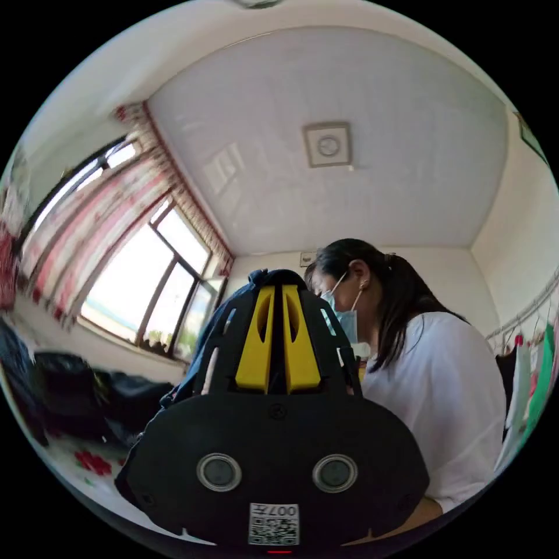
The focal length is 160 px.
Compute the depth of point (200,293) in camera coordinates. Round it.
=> The camera is 367 cm from point (200,293).
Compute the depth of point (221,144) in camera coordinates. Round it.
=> The camera is 196 cm from point (221,144).
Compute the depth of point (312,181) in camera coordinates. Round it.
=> The camera is 243 cm from point (312,181).
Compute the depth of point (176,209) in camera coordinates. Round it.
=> The camera is 284 cm from point (176,209).
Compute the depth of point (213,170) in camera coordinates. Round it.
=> The camera is 240 cm from point (213,170).
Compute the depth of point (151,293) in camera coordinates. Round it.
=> The camera is 257 cm from point (151,293).
